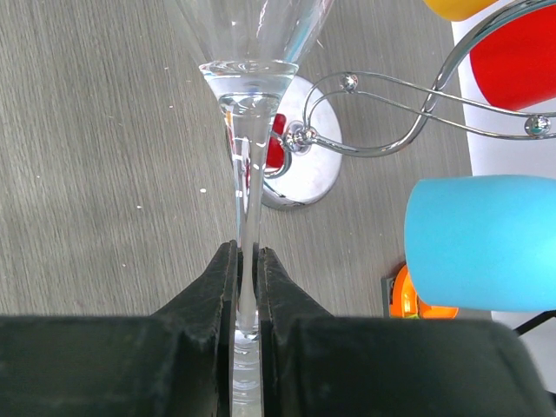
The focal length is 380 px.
From the lens, the point at (448,29) is about 0.65 m away.
Going straight from the point at (54,235) to the point at (62,162) covers 0.06 m.
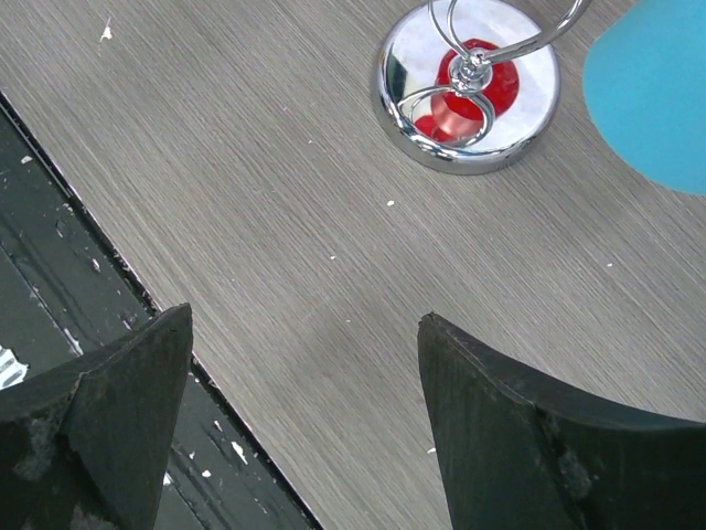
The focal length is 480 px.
From the lens, the point at (645,75) is about 0.17 m away.
Going straight from the point at (639,160) to the point at (68,36) covers 0.43 m.
